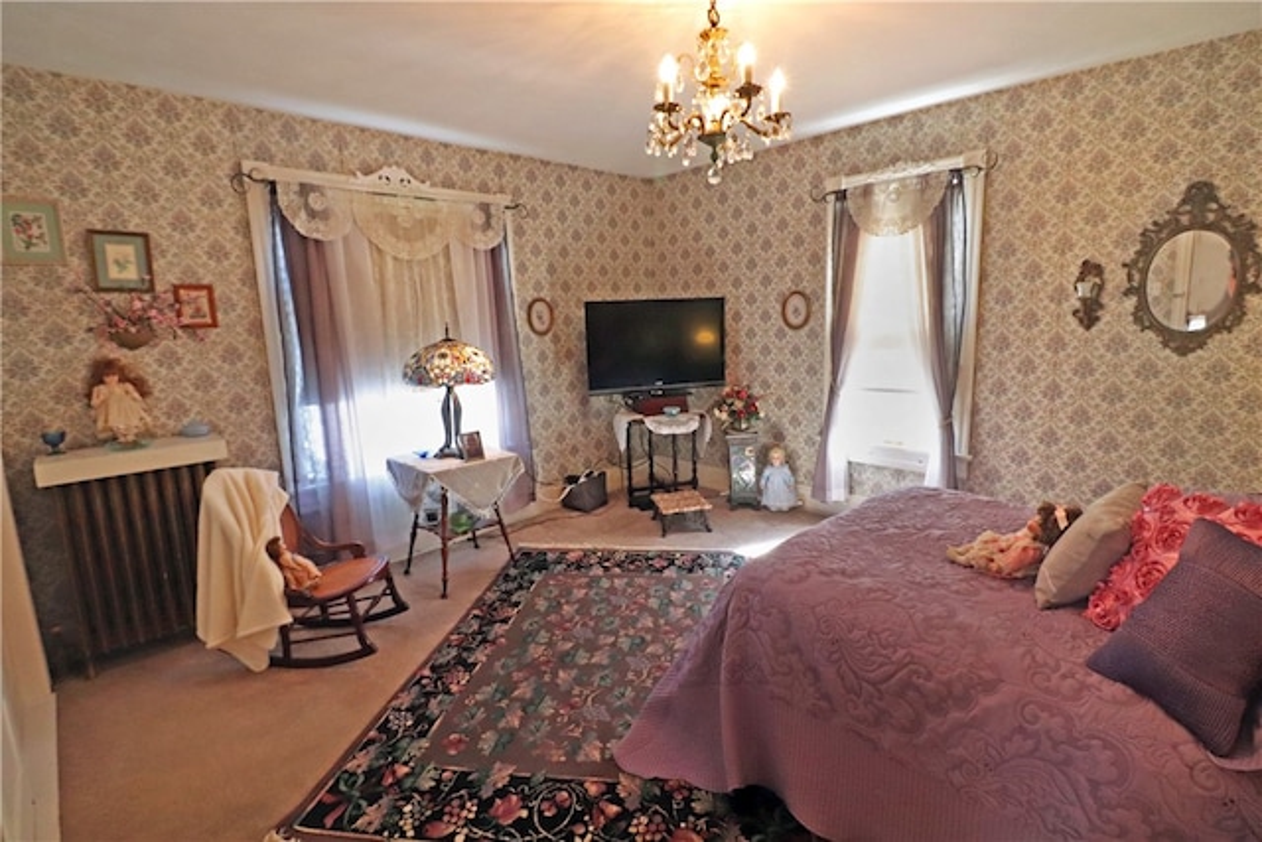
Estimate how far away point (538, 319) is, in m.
4.473
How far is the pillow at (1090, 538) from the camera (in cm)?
160.0
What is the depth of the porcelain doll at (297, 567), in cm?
272.5
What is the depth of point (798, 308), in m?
4.316
